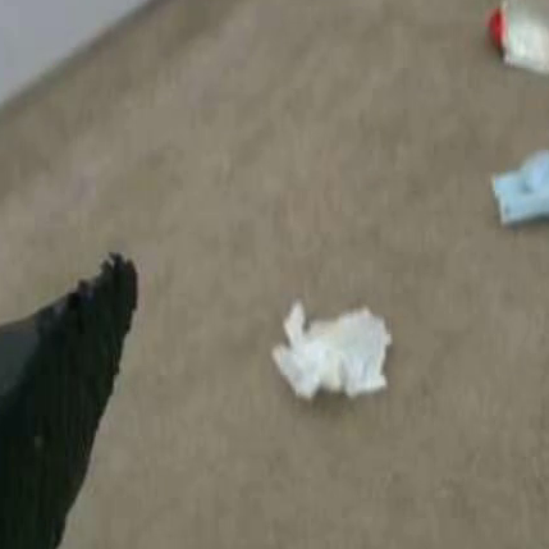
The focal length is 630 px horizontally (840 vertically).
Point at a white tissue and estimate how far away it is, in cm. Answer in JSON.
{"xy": [335, 355], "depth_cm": 54.9}
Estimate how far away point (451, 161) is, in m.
0.767
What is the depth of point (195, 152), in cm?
82.0
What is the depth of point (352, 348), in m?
0.568
